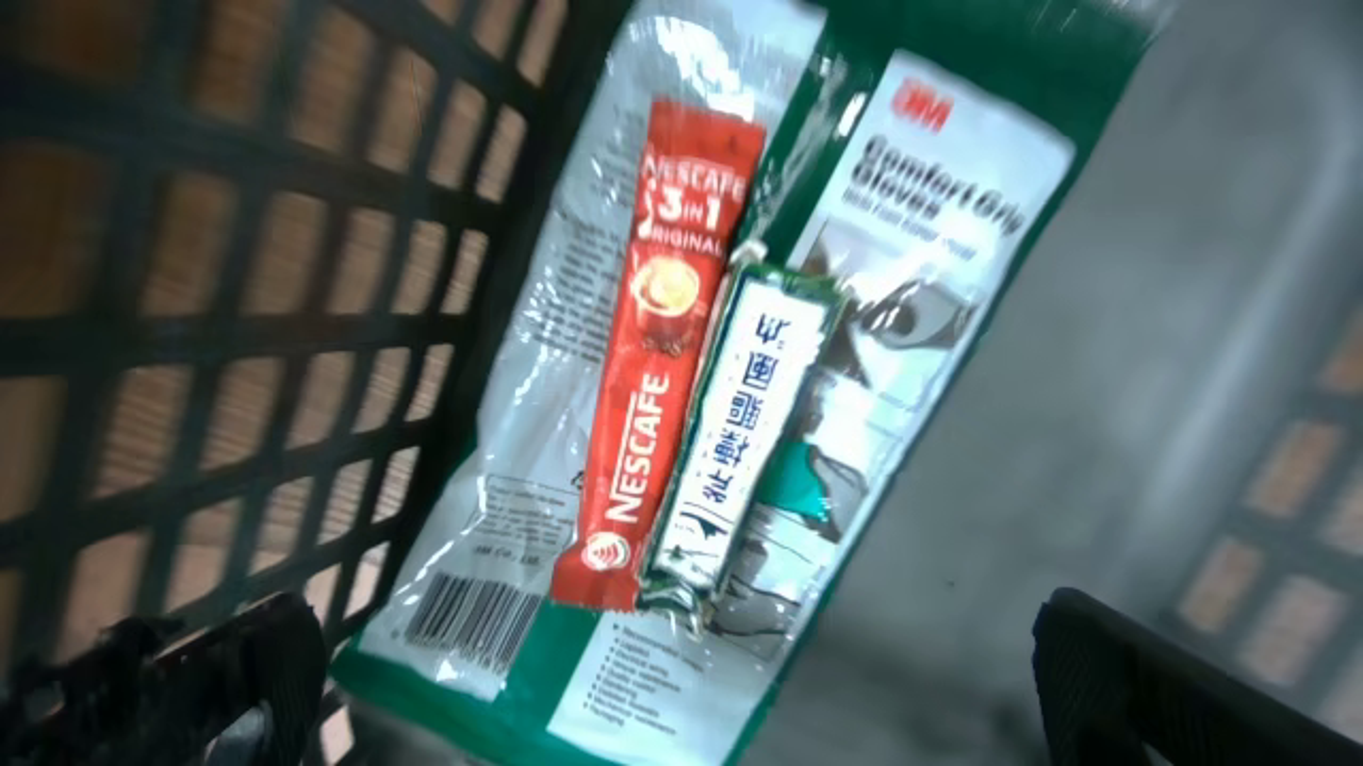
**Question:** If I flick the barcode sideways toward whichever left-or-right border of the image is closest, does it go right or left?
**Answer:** left

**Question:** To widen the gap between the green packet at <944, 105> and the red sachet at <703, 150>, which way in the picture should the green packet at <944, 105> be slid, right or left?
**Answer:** right

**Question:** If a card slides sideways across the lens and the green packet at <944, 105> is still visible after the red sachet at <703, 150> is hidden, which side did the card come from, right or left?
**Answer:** left

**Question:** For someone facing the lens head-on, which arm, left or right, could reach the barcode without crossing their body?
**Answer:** right

